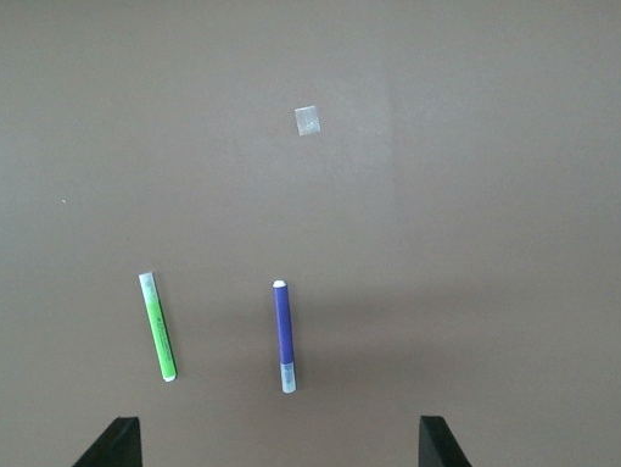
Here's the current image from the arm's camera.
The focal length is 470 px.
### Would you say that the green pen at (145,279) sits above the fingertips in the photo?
yes

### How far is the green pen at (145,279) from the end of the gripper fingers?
about 17.0 in

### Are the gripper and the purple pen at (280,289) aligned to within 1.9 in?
yes

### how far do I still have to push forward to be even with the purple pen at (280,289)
about 15.0 in

